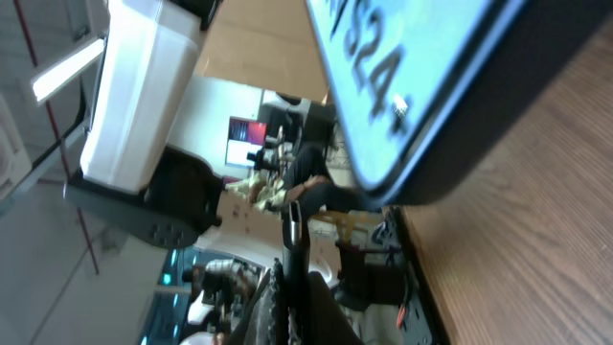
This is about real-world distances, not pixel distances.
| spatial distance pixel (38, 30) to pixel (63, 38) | 9.4 inches |
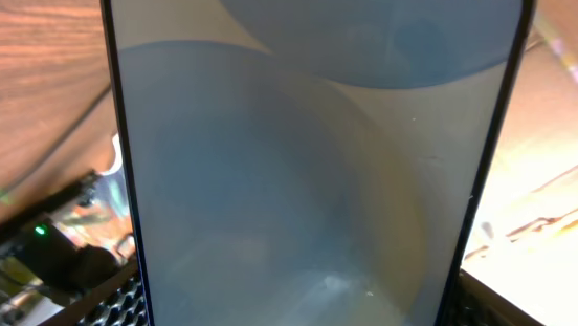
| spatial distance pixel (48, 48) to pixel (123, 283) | 9.5 inches |
